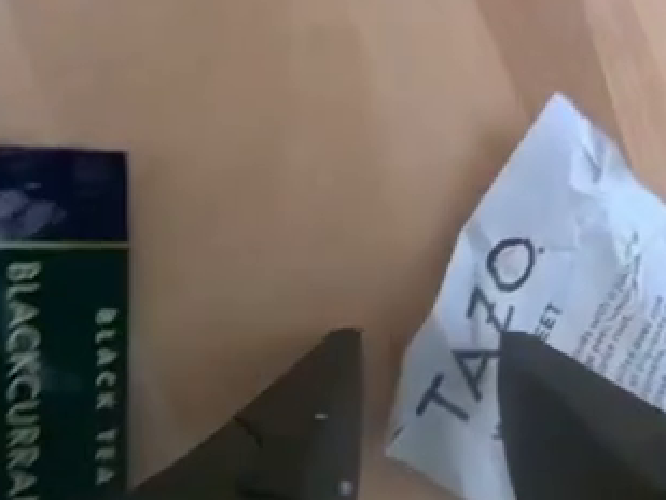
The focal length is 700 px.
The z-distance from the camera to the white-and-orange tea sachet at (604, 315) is 0.12 metres.
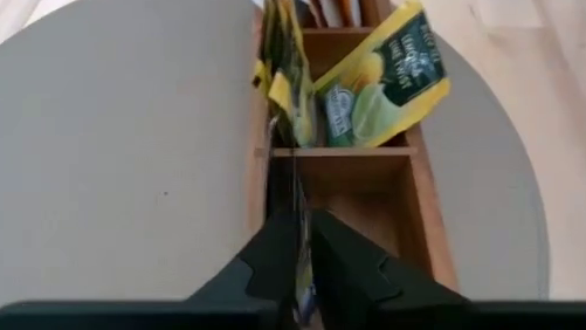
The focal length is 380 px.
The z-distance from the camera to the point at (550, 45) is 0.27 metres.
